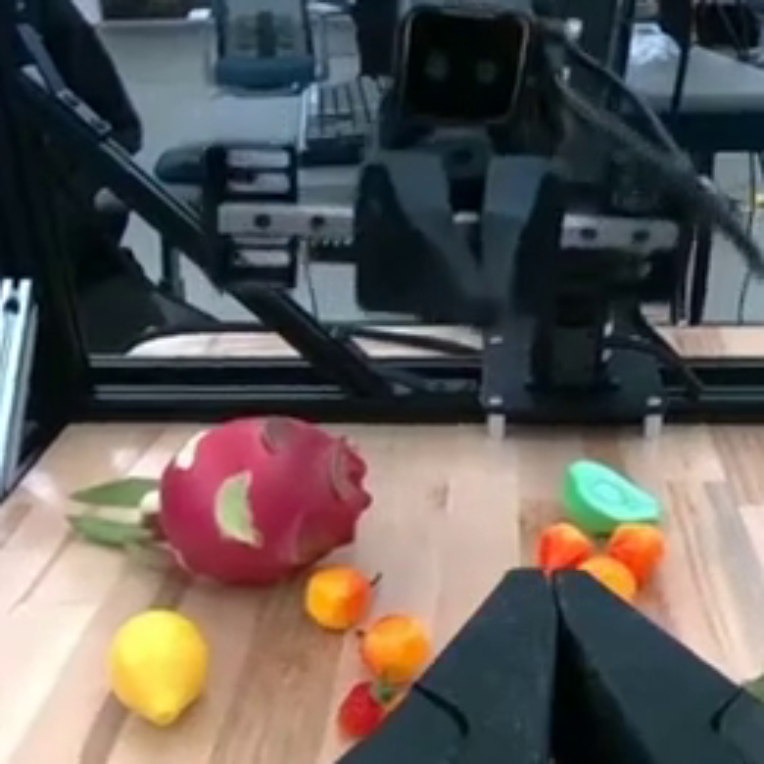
[request] Estimate the yellow lemon's real width, not how big it looks in the image. Give it in mm. Tell me briefly.
[reply] 44 millimetres wide.
[request] Checking: how far is the yellow lemon from my camera right now? Give it in mm. Answer in a sentence.
[reply] The depth is 413 millimetres.
